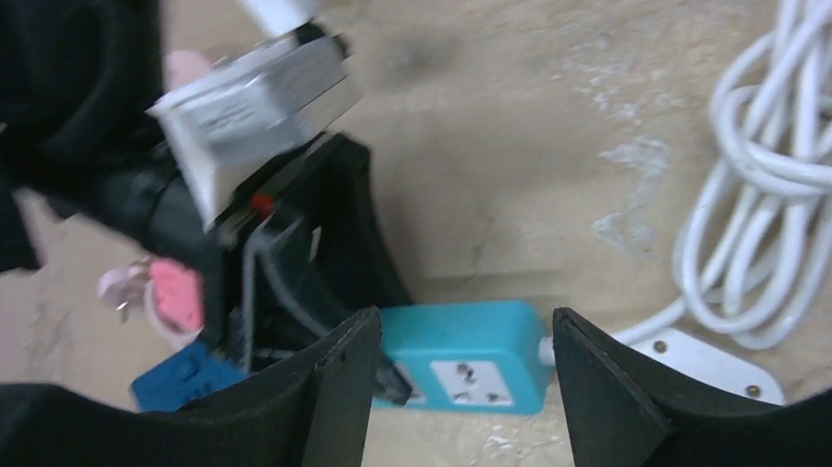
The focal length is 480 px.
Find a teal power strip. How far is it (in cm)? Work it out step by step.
Position in the image: (462, 347)
Edges: (391, 357), (538, 357)
Apparent size = 538 − 391 = 147 px
Actual size ≈ 7.0 cm
Depth = focal length × actual size / apparent size = 480 × 7.0 / 147 = 22.9 cm
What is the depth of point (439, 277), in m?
0.281
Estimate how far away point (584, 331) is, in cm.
11.1
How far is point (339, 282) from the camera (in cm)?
25.4
